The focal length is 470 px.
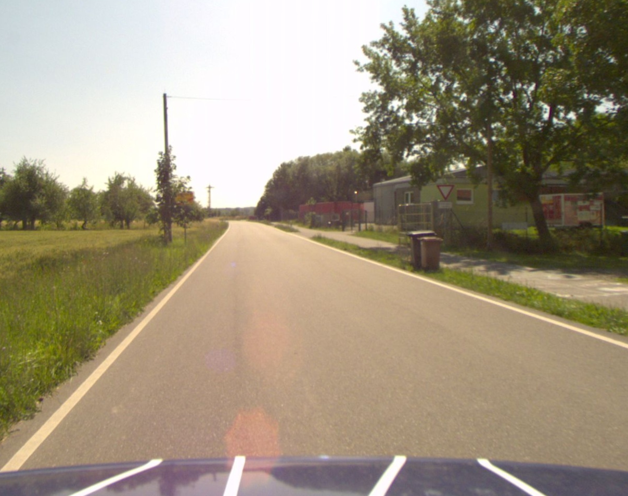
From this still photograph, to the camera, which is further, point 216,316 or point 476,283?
point 476,283

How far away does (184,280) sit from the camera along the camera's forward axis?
12.3 meters

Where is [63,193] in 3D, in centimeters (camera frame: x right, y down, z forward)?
(-2876, -610, 5009)

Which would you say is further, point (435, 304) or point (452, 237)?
point (452, 237)

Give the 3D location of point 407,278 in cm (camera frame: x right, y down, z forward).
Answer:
(222, 74, 1255)

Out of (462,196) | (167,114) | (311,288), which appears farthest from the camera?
(462,196)

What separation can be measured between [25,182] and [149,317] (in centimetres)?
4902

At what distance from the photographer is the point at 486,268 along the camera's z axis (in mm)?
14734

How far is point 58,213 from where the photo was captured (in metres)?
49.6

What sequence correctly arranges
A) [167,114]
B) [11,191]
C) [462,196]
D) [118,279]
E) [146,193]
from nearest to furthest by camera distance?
[118,279] → [167,114] → [462,196] → [11,191] → [146,193]

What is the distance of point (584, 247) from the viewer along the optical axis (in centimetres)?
2247

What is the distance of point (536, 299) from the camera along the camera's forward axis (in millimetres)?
9198

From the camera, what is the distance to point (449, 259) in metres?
17.4

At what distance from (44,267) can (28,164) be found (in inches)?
1899

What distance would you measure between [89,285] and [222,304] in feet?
8.58

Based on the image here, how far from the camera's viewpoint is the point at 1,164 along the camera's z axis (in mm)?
54873

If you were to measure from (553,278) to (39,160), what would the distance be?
54.5 metres

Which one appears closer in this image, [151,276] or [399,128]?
[151,276]

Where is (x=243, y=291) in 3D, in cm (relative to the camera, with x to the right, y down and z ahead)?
(-165, 96, 1048)

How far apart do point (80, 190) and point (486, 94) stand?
43406mm

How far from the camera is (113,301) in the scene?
755cm

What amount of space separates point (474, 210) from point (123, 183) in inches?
1837

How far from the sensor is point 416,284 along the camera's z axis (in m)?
11.5
